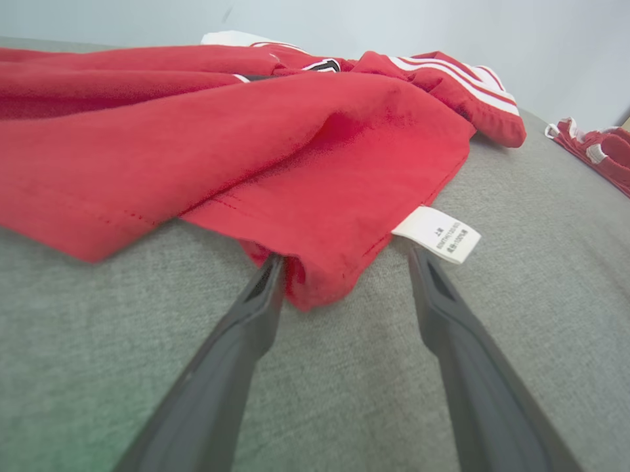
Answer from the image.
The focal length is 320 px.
Input: Which of the spot at pixel [615, 211] and the spot at pixel [60, 103] is the camera farther from?
[a] the spot at pixel [60, 103]
[b] the spot at pixel [615, 211]
Output: [b] the spot at pixel [615, 211]
Input: Is the spot at pixel [619, 54] farther from the camera than the care label near [436, 234], or is it the other way around?
[a] the care label near [436, 234]
[b] the spot at pixel [619, 54]
Output: [b] the spot at pixel [619, 54]
Input: what's the real distance the care label near [436, 234] to the spot at pixel [193, 280]
[a] 32.4 centimeters
[b] 58.2 centimeters
[c] 18.0 centimeters
[d] 10.0 centimeters
Output: [d] 10.0 centimeters
